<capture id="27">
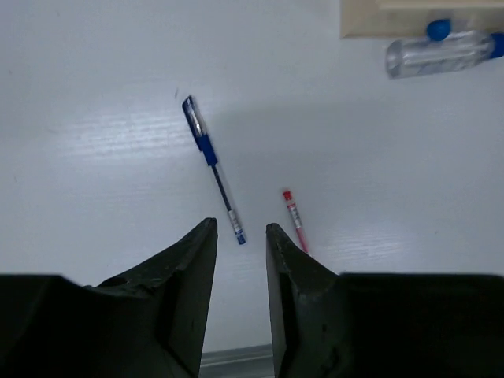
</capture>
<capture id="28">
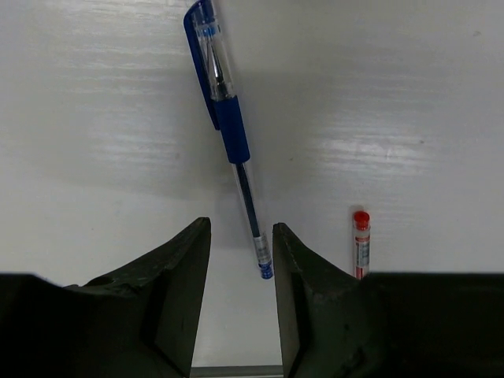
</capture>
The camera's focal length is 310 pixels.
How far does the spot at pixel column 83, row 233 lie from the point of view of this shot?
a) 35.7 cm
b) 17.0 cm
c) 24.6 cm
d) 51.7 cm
b) 17.0 cm
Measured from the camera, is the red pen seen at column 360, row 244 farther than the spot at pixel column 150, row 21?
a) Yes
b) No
a) Yes
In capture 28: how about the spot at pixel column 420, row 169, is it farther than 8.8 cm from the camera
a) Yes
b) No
a) Yes
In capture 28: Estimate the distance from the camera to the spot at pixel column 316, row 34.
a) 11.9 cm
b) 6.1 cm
a) 11.9 cm
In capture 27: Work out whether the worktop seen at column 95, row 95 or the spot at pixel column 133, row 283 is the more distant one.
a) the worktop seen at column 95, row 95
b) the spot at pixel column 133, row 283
a) the worktop seen at column 95, row 95
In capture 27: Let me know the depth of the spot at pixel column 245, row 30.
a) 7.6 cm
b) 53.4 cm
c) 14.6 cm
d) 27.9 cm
d) 27.9 cm
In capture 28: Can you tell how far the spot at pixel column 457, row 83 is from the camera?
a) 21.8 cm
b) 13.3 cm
b) 13.3 cm
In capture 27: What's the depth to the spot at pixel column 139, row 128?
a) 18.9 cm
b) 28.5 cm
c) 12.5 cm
b) 28.5 cm
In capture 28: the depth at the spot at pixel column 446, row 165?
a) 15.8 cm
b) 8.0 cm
a) 15.8 cm
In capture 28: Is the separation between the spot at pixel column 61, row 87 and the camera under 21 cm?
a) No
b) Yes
b) Yes
